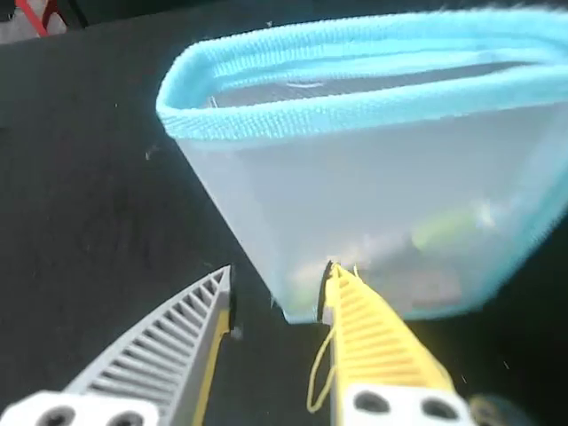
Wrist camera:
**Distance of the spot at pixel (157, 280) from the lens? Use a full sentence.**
Along the camera's viewing axis, the spot at pixel (157, 280) is 0.326 metres out.

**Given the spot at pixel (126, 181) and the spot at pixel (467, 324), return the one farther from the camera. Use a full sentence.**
Of the spot at pixel (126, 181) and the spot at pixel (467, 324), the one farther from the camera is the spot at pixel (126, 181).

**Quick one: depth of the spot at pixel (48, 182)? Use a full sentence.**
The spot at pixel (48, 182) is at a depth of 0.396 metres.

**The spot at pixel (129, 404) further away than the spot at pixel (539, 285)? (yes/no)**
No.

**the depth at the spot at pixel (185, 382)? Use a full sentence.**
The camera is separated from the spot at pixel (185, 382) by 0.086 metres.

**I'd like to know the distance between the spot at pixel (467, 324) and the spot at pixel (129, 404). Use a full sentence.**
The spot at pixel (129, 404) lies at a distance from the spot at pixel (467, 324) of about 0.252 metres.

